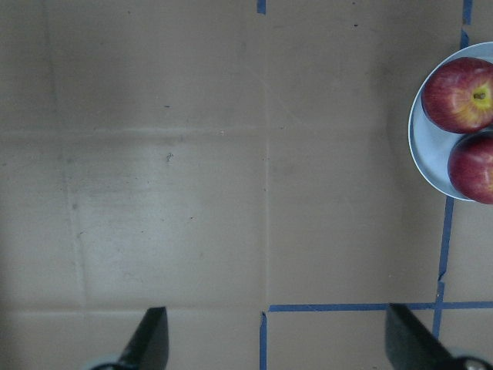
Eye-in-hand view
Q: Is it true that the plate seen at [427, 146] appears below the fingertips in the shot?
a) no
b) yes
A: a) no
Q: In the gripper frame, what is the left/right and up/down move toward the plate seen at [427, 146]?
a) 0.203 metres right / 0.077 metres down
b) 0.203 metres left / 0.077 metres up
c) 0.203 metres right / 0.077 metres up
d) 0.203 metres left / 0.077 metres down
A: c) 0.203 metres right / 0.077 metres up
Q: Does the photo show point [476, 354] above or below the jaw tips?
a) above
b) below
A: b) below
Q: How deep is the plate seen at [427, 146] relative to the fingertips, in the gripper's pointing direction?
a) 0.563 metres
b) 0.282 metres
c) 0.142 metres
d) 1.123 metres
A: b) 0.282 metres
